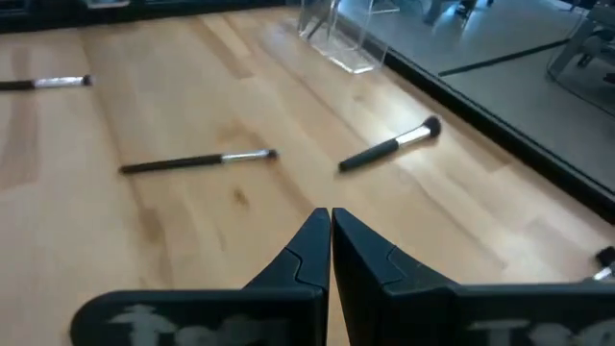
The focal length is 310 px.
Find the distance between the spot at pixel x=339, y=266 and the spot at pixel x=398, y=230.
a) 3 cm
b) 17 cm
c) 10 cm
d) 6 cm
b)
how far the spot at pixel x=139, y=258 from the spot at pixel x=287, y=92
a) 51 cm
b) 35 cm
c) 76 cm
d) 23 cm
d)
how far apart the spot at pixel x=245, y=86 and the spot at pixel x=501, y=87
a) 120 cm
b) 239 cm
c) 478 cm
b)
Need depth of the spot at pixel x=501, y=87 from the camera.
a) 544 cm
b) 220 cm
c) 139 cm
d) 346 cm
b)
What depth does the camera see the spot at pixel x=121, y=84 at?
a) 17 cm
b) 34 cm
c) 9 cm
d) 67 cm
b)
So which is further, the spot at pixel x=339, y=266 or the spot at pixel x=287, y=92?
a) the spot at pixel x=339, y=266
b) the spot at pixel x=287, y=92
b)
